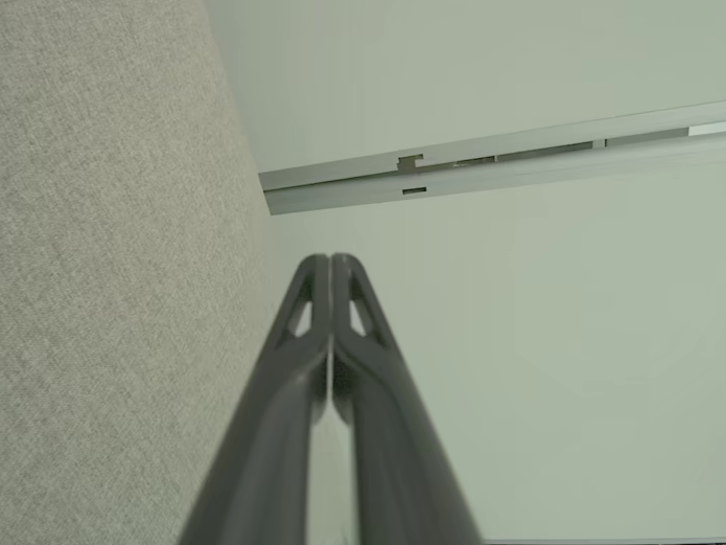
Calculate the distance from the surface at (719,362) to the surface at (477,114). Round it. 0.63 m.
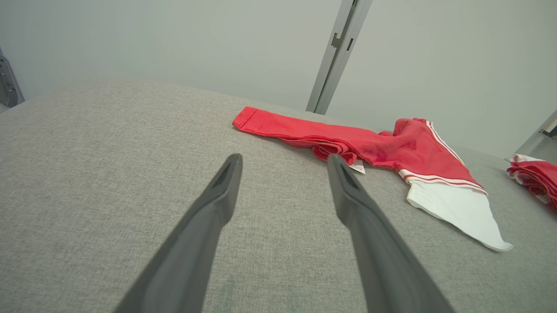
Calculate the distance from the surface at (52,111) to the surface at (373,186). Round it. 0.44 m.
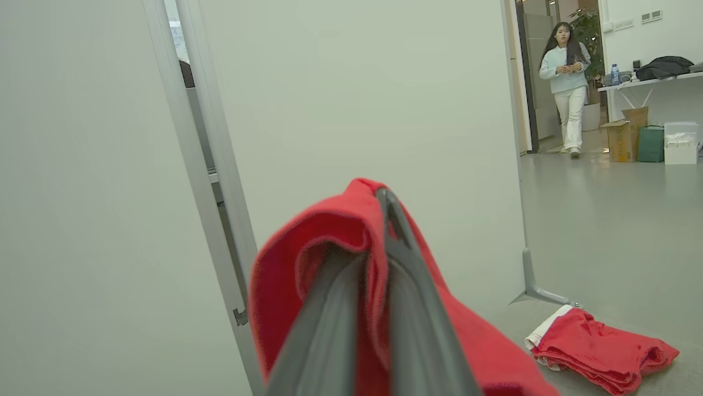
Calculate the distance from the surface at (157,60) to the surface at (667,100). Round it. 4.24 m.
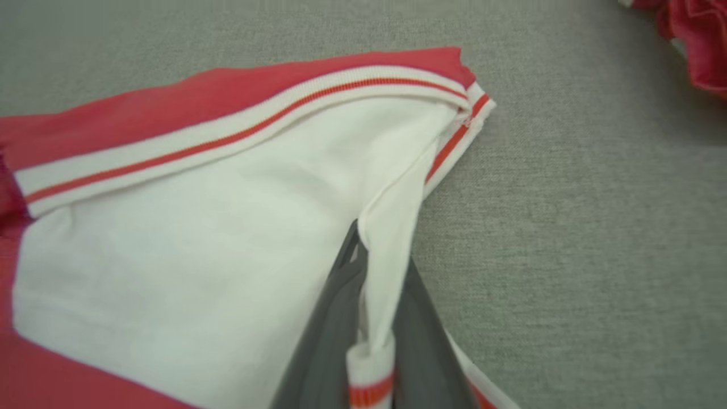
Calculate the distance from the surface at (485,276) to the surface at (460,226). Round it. 0.02 m.
